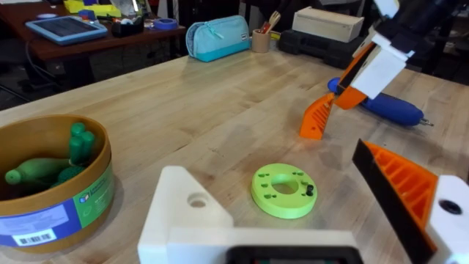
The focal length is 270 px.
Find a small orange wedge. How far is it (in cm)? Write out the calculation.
Position in the image: (316, 120)
Opposite edges: (308, 138), (323, 95)
Apparent span = √((323 − 308)² + (138 − 95)²) = 46 px
True span ≈ 8.1 cm
Depth = focal length × true span ÷ apparent span = 270 × 8.1 ÷ 46 = 47.5 cm
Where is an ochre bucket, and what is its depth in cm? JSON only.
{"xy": [73, 209], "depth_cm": 26.5}
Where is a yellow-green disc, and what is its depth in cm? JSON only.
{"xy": [283, 191], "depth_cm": 36.9}
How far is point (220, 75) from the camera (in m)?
0.676
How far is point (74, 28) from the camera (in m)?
1.054
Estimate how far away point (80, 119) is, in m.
0.325
